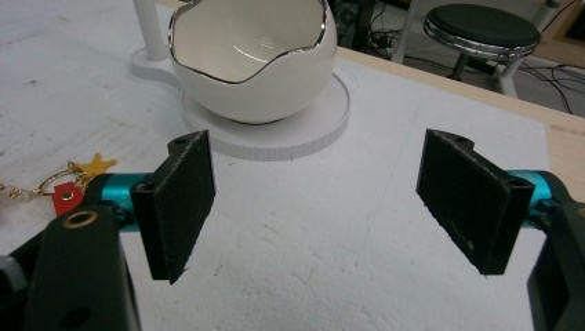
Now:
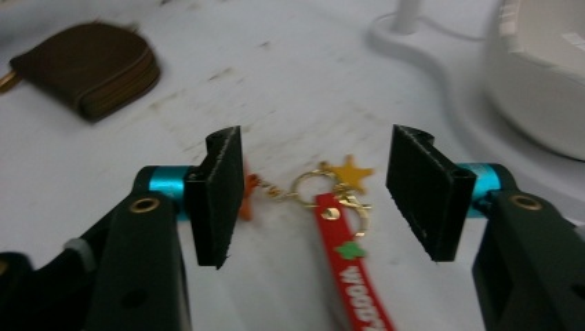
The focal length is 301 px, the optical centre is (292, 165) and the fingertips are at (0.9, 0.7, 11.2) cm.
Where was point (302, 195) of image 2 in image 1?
[48, 190]
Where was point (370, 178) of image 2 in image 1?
[113, 167]
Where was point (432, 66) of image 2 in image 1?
[176, 82]
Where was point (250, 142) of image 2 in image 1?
[3, 163]
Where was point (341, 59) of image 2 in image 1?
[104, 86]
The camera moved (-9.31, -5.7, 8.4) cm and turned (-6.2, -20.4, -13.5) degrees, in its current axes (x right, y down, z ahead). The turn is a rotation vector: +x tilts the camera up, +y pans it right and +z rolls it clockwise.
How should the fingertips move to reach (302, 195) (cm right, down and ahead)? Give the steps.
In image 1: (48, 190)
Lens distortion: small
Corrected for the turn = (48, 190) rotated by (6.2, 20.4, 13.5) degrees = (193, 119)
Parallax in x = 193 − 302 = -109 px
Pixels from centre = 193 − 292 = -99 px
Depth = (focal length × move right − pixels from centre × move ahead) / parallax = (301 × (-9.31) − (-99) × 8.4) / (-109) = (-2802.31 − (-831.6)) / (-109) = -1970.71 / (-109) = 18.1 cm
Right of the camera = (x − centre x) × depth / focal length = (302 − 292) × 18.1 / 301 = 0.6 cm
Down from the camera = (y − centre y) × depth / focal length = (195 − 165) × 18.1 / 301 = 1.8 cm
Offset = (right, down, depth) − fingertips = (0.6, 1.8, 18.1) − (0.9, 0.7, 11.2) = (-0.3, 1.1, 6.9) cm
Between the fingers? no
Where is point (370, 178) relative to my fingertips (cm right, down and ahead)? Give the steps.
In image 1: (113, 167)
Lens distortion: small
Corrected for the turn = (113, 167) rotated by (6.2, 20.4, 13.5) degrees = (243, 111)
Parallax in x = 243 − 370 = -127 px
Pixels from centre = 243 − 292 = -49 px
Depth = (focal length × move right − pixels from centre × move ahead) / parallax = (301 × (-9.31) − (-49) × 8.4) / (-127) = (-2802.31 − (-411.6)) / (-127) = -2390.71 / (-127) = 18.8 cm
Right of the camera = (x − centre x) × depth / focal length = (370 − 292) × 18.8 / 301 = 4.9 cm
Down from the camera = (y − centre y) × depth / focal length = (178 − 165) × 18.8 / 301 = 0.8 cm
Offset = (right, down, depth) − fingertips = (4.9, 0.8, 18.8) − (0.9, 0.7, 11.2) = (4.0, 0.1, 7.6) cm
Between the fingers? no
